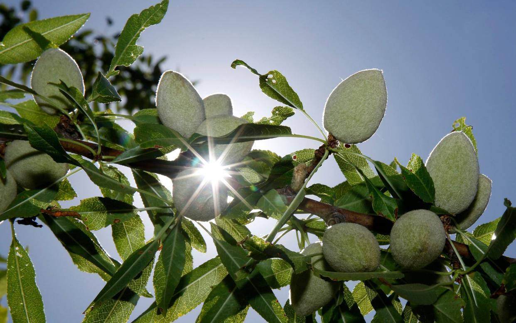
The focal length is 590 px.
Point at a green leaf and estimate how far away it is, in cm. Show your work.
Pixel: (247, 134)
Edges: (140, 146), (290, 128)
Size in pixels = √((290 − 140)² + (146 − 128)²) = 151 px
Real size ≈ 6.5 cm
Distance from the camera = focal length × real size / size in pixels = 590 × 6.5 / 151 = 25.4 cm
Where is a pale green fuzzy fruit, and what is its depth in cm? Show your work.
Pixel: (454, 171)
Edges: (453, 132), (455, 213)
Size in pixels = √((455 − 453)² + (213 − 132)²) = 81 px
Real size ≈ 3.8 cm
Distance from the camera = focal length × real size / size in pixels = 590 × 3.8 / 81 = 27.7 cm
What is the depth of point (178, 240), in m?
0.291
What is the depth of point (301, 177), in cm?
27.7
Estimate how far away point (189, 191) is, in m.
0.264
